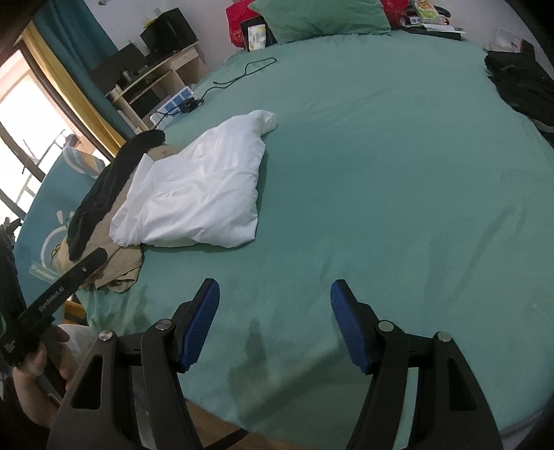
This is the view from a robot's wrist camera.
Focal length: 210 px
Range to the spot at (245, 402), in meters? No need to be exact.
The spot at (245, 402) sits about 0.14m away.
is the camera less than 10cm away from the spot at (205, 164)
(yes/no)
no
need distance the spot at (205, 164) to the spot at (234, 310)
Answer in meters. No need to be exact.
My estimate is 0.18m.
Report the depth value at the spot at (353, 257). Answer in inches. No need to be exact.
The spot at (353, 257) sits about 7in away.
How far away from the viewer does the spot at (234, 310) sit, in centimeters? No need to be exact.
About 19cm.
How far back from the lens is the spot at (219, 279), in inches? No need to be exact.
About 9in from the camera.
